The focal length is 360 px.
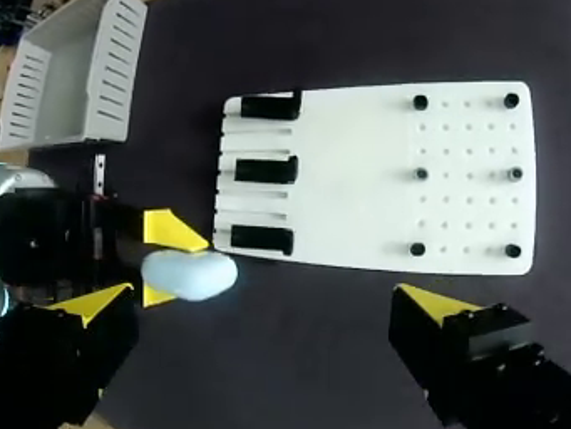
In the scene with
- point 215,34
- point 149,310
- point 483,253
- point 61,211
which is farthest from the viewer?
point 149,310

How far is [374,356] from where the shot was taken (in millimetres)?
294

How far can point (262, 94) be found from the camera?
348 millimetres

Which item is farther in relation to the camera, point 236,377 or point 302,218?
point 236,377

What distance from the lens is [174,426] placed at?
0.390 m

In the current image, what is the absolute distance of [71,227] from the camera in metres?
0.237

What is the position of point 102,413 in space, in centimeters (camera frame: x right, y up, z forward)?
(-28.9, -33.7, 45.8)

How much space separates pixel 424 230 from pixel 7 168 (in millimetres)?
398

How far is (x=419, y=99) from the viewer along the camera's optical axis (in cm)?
26.5

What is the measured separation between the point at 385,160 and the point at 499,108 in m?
0.110

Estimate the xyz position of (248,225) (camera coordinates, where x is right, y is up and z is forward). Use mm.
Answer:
(-33, -10, 320)

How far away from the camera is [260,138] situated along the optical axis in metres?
0.337

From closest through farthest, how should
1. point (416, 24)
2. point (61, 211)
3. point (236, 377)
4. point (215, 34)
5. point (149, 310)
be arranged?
point (61, 211) → point (416, 24) → point (236, 377) → point (215, 34) → point (149, 310)

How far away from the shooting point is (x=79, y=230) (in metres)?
0.234

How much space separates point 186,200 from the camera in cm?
38.4

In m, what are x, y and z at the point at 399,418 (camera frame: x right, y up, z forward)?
(0.106, -0.194, 0.280)

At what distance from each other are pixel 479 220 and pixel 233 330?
0.258 metres

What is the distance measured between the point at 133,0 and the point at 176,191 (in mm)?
290

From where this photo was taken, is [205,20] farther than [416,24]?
Yes

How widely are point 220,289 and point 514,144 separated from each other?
9.71 inches

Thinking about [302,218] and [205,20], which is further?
[205,20]

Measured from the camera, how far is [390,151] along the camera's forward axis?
0.937 ft

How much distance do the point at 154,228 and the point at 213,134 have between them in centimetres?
18.3
